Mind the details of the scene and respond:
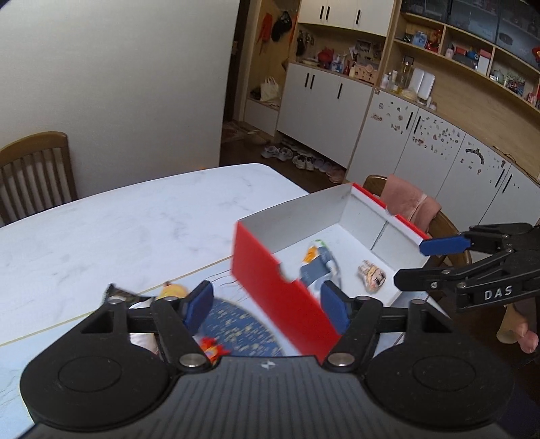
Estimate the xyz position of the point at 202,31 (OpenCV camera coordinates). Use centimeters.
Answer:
(-31.4, -93.1, 92.4)

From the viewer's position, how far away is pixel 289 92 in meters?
2.366

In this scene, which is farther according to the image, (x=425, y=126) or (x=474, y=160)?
(x=425, y=126)

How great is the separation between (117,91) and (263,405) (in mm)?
1228

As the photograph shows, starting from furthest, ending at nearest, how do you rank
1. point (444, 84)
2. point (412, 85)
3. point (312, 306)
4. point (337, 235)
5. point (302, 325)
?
point (412, 85), point (444, 84), point (337, 235), point (302, 325), point (312, 306)

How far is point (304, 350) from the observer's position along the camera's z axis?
298 millimetres

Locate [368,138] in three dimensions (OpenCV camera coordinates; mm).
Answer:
(841, -716, 1910)

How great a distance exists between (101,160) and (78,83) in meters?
0.403

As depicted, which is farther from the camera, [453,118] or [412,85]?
[412,85]

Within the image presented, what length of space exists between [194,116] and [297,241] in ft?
3.458

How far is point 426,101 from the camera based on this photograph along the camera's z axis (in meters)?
1.607

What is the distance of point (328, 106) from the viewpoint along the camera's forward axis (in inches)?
82.31

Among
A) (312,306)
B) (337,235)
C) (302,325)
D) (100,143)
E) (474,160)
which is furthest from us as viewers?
(474,160)

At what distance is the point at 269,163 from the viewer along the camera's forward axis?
2.416m

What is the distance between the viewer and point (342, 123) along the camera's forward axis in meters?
2.044

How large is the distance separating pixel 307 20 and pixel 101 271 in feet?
8.556

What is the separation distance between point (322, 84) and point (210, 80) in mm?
1332

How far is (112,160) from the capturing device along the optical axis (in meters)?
1.037

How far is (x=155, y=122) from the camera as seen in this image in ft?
3.577

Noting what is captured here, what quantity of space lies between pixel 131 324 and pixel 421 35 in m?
2.346

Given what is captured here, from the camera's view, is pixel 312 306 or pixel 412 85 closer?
pixel 312 306

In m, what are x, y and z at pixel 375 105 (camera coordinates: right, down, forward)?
(0.869, -0.961, 1.752)

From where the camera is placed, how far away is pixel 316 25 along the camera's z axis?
1.847 metres
